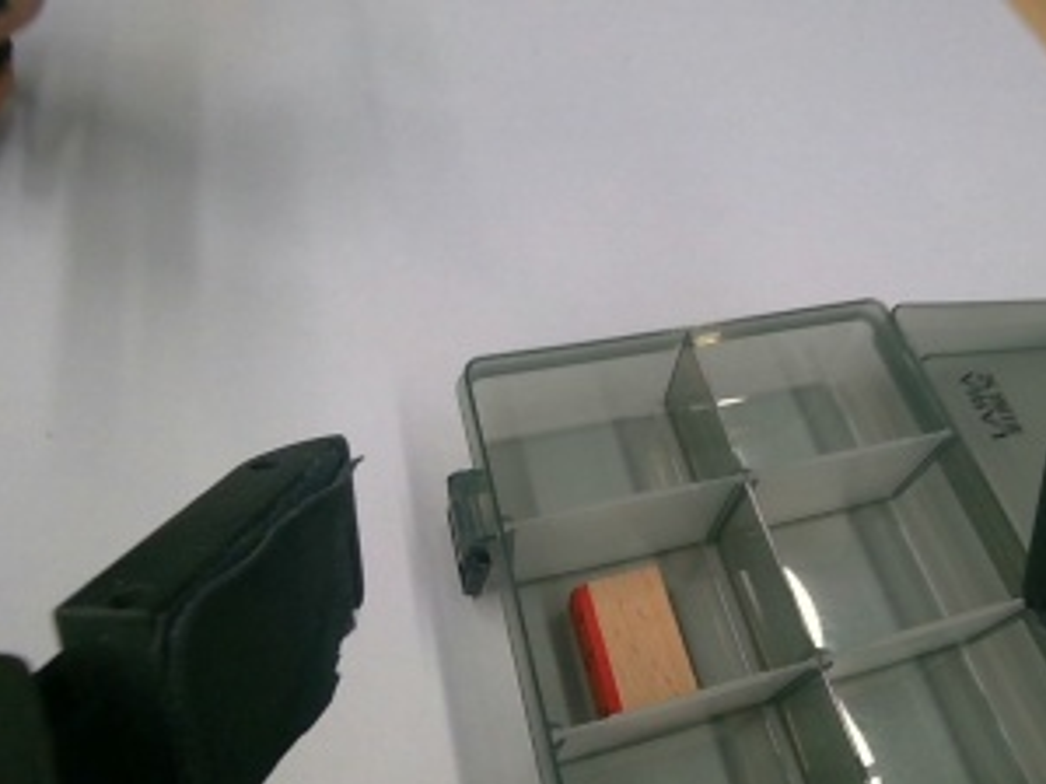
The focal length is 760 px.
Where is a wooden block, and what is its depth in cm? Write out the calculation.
Position in the image: (638, 670)
Endpoints: (581, 653), (676, 628)
Size in the image = √((676 - 581)² + (653 - 628)²) = 98 px
Actual size ≈ 2.5 cm
Distance = focal length × actual size / size in the image = 760 × 2.5 / 98 = 19.4 cm
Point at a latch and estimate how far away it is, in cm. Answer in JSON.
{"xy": [474, 523], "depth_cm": 18.9}
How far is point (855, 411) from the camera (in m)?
0.26
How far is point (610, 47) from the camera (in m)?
0.36
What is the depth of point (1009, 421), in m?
0.25
